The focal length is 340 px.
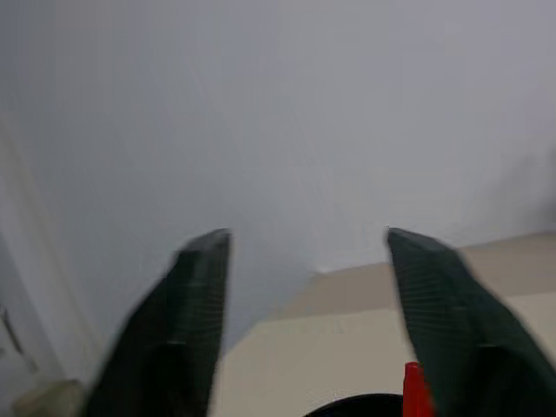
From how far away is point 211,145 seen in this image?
0.80 m

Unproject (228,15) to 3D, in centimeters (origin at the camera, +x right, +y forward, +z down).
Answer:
(-10.4, 72.4, -41.5)

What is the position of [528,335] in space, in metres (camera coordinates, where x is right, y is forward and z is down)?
(0.046, 0.062, 0.023)

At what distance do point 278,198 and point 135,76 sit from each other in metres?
0.47

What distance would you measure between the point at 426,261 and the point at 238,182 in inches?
28.95

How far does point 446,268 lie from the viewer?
0.07 metres

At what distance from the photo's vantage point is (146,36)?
31.44 inches

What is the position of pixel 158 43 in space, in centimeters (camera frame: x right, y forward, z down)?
(-27.4, 78.9, -38.6)

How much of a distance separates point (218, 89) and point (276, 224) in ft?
1.08

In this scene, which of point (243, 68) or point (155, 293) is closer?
point (155, 293)

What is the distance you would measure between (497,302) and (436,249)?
0.02 m

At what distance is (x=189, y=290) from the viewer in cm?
6.6

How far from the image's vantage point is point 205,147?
31.97 inches

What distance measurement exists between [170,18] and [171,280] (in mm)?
850

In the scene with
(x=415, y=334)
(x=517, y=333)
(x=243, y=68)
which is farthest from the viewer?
(x=243, y=68)

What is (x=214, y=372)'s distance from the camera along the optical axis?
0.08m

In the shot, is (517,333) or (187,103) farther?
(187,103)

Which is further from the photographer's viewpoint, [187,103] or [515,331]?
[187,103]

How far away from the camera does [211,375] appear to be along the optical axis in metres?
0.08

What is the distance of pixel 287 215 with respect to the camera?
767 millimetres

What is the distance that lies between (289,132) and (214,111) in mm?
185

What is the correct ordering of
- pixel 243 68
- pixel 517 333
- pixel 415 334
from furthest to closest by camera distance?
pixel 243 68 > pixel 415 334 > pixel 517 333

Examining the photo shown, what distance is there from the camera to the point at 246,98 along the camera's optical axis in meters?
0.75
